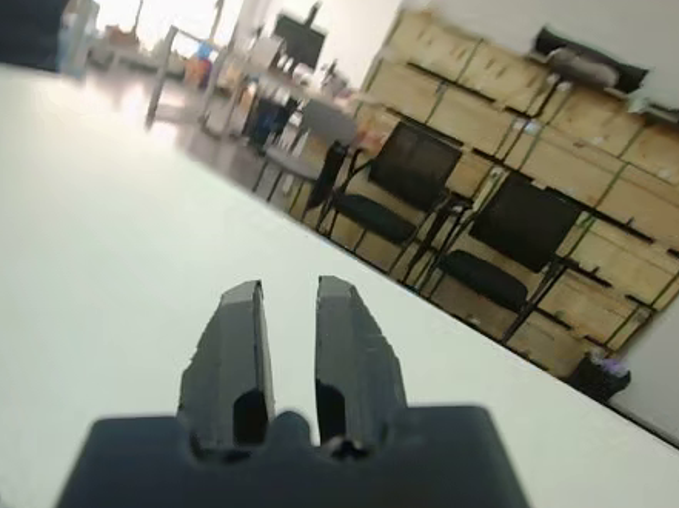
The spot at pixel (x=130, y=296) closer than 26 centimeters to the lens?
No
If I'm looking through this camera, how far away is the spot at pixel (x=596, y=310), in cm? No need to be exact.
271
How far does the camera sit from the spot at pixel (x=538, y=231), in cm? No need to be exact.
264
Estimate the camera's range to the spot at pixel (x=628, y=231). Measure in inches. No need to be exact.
105
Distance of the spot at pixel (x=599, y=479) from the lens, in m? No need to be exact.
0.43
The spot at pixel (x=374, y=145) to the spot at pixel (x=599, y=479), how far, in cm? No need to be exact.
279
